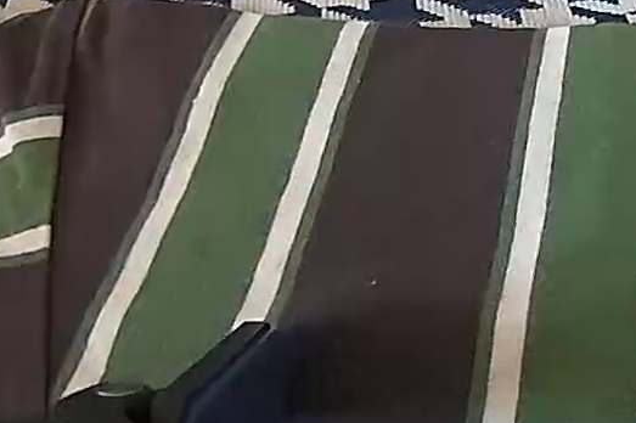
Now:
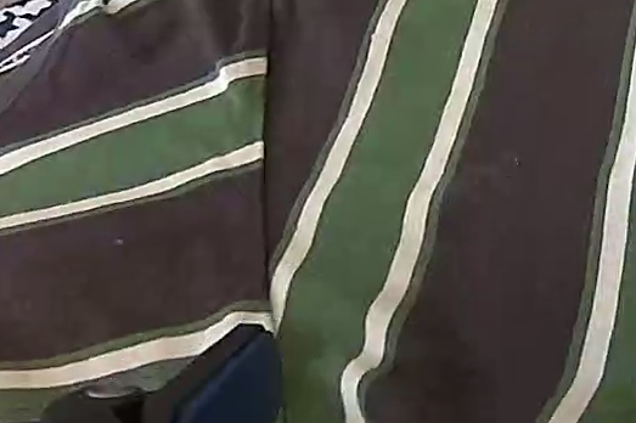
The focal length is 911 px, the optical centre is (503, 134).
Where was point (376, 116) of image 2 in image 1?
[195, 201]
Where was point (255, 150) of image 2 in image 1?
[40, 235]
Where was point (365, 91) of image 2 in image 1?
[182, 169]
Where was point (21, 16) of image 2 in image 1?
out of view
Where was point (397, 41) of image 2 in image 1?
[225, 109]
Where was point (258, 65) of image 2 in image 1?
[51, 125]
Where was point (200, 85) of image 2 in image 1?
out of view
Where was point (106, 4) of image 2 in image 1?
out of view
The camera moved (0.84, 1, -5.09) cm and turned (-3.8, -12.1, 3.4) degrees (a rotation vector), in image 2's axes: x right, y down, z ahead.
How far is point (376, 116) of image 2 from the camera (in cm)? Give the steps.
Same point in image 1: (195, 201)
Lens distortion: too large to triangulate
Depth ~ 24.5 cm
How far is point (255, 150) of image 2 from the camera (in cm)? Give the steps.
Same point in image 1: (40, 235)
Lens distortion: too large to triangulate
Depth ~ 24.5 cm
